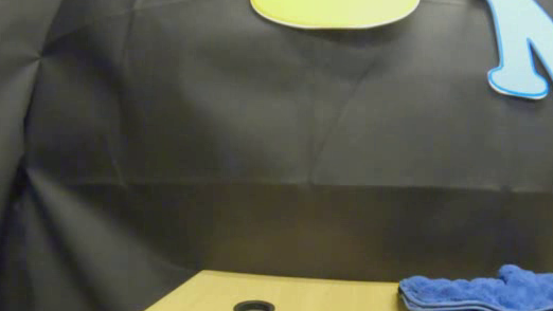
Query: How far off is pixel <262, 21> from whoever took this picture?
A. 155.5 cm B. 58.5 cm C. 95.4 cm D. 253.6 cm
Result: B
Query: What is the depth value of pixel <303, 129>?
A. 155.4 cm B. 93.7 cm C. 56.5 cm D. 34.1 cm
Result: C
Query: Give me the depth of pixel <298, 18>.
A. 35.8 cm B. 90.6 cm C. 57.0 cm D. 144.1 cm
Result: C
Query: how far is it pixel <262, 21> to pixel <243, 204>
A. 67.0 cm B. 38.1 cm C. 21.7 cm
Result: B
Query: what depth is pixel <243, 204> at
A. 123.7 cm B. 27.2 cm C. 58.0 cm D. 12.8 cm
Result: C
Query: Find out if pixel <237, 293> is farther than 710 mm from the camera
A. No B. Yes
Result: A
